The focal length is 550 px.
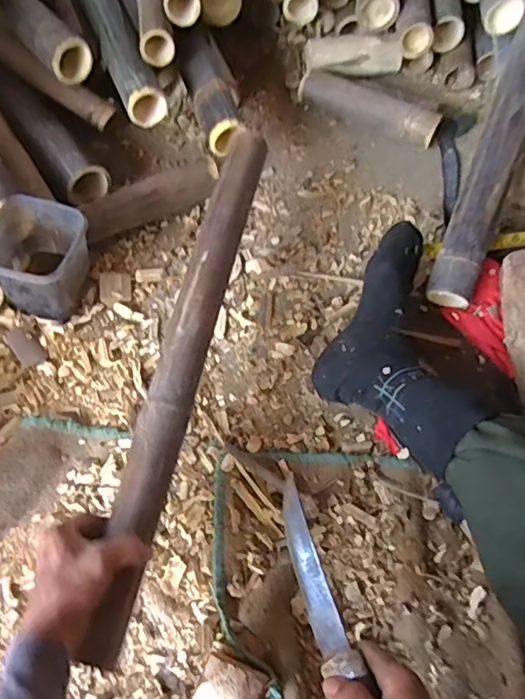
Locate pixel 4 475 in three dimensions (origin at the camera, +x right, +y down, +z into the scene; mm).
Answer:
(-313, 154, 628)

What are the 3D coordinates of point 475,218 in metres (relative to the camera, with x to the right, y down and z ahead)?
(0.265, -0.160, 0.740)

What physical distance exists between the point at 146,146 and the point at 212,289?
0.401 meters

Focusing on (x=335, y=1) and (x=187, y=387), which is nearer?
(x=187, y=387)

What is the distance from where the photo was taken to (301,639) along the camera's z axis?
56.2 cm

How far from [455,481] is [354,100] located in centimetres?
63.8

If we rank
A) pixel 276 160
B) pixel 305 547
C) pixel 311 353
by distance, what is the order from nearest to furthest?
pixel 305 547, pixel 311 353, pixel 276 160

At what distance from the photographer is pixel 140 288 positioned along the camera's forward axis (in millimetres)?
791

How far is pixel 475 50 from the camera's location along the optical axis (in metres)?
0.985

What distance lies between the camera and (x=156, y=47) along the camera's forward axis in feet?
2.629

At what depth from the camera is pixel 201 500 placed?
0.636m

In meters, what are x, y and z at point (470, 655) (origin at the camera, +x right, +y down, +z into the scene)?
(0.220, 0.327, 0.574)

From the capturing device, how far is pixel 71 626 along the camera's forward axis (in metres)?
0.428

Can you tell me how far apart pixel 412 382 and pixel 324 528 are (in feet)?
0.636

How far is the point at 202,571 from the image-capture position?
0.598 meters

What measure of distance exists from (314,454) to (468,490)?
0.191m

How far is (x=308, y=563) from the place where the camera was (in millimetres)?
526

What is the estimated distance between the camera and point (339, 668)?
454 millimetres

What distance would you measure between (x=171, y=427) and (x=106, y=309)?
27.0cm

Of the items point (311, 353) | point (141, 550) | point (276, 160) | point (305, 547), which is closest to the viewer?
point (141, 550)

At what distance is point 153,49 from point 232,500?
628mm
